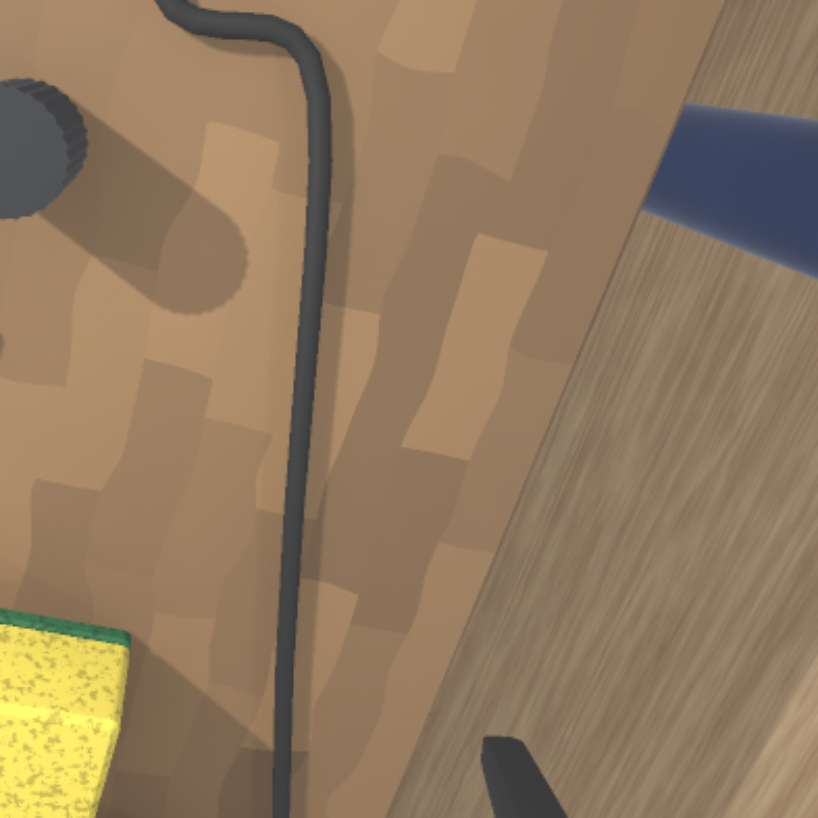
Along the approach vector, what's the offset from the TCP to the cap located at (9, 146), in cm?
7.5 centimetres
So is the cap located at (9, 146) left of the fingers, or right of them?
left
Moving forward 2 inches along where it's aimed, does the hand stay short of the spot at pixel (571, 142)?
yes
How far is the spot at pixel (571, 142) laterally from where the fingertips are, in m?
0.083 metres right
